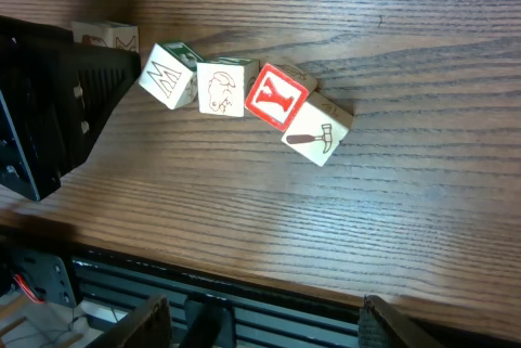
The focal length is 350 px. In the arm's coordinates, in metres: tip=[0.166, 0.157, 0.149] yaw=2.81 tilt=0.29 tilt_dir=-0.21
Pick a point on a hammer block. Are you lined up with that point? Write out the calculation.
Hammer block: at (317, 130)
Going straight down, the gripper lands at: (327, 149)
Offset right in the image ≈ -0.007 m
Offset up in the image ≈ 0.010 m
Image right, in the arm's axes = (cos(yaw), sin(yaw)) = (cos(2.81), sin(2.81)) = (-0.946, 0.326)
Image up, in the arm's axes = (-sin(yaw), cos(yaw)) = (-0.326, -0.946)
Move = offset right × image right + offset up × image up = -0.007 × (-0.946, 0.326) + 0.010 × (-0.326, -0.946) = (0.003, -0.012) m
Target = tip + move = (0.166, 0.157) + (0.003, -0.012) = (0.169, 0.145) m
Length of the move = √(0.003² + (-0.012)²) = 0.012 m
Lined up (within 0.02 m)? 0.012 < 0.02, so yes
